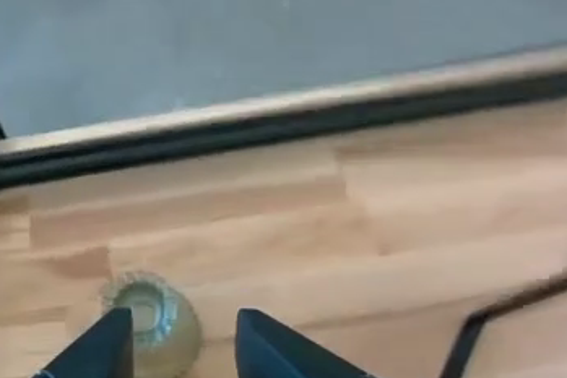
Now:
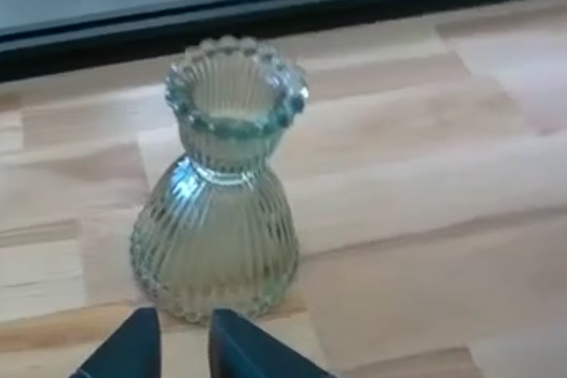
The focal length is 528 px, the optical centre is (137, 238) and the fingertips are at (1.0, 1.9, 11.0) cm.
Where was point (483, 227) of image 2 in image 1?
[331, 326]
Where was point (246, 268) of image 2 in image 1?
[172, 347]
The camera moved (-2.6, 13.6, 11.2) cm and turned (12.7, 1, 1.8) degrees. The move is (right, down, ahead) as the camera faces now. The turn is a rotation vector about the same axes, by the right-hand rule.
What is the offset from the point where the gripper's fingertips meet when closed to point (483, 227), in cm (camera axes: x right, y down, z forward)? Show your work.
In image 1: (331, 326)
Lens distortion: small
With the camera's turn undone = (331, 326) rotated by (-12.7, -1, -1.8) degrees = (337, 445)
Disparity in y = 445 − 227 = 218 px
Pixels from centre = 445 − 238 = 207 px
Depth = (focal length × move down − pixels from centre × move ahead) / disparity = (528 × 13.6 − 207 × 11.2) / 218 = (7180.8 − 2318.4) / 218 = 4862.4 / 218 = 22.3 cm
Right of the camera ≈ 14.8 cm
Down from the camera ≈ -0.4 cm
Offset = (right, down, depth) − fingertips = (14.8, -0.4, 22.3) − (1.0, 1.9, 11.0) = (13.8, -2.3, 11.3) cm
Would closing now pinch that exact spot? no
